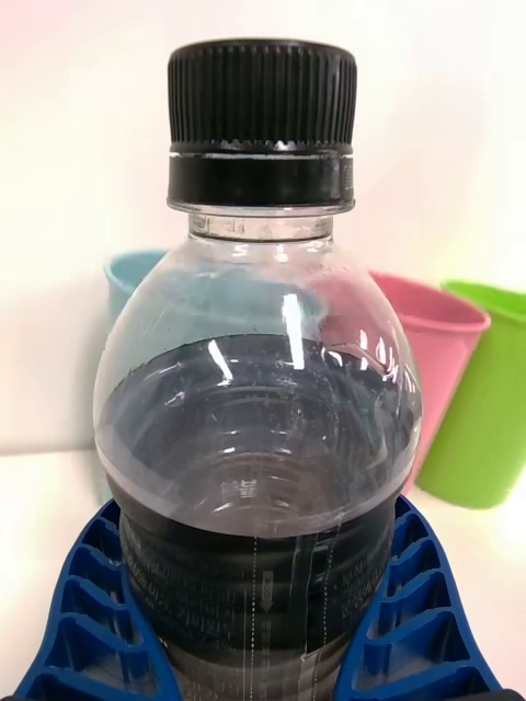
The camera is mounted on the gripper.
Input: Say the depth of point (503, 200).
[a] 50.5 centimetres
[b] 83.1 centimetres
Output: a
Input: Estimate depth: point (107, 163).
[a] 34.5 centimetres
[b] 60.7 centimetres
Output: a
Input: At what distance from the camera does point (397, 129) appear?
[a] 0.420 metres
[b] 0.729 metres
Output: a
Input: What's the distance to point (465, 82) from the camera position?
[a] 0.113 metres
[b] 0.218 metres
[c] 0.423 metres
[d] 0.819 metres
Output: c
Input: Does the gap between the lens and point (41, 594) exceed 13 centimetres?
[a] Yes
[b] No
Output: a
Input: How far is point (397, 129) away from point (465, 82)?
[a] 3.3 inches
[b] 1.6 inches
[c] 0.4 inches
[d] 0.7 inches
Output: a
